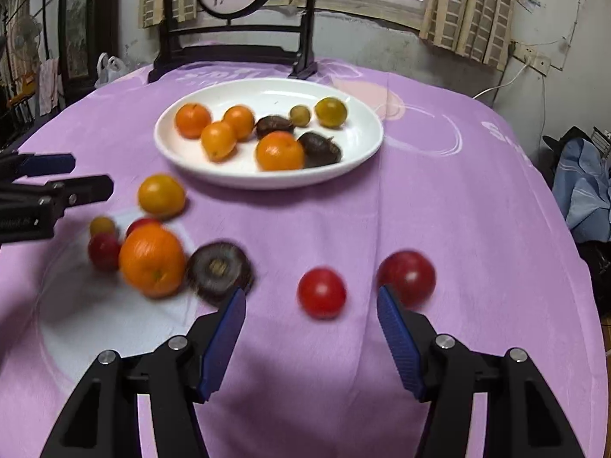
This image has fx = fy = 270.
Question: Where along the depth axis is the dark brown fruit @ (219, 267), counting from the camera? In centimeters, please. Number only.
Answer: 15.3

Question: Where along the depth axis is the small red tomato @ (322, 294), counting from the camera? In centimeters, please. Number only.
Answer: 14.5

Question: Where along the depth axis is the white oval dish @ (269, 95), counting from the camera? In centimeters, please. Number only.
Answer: 35.9

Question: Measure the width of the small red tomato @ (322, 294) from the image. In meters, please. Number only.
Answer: 0.029

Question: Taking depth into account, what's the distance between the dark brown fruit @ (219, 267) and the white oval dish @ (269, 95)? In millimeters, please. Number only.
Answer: 299

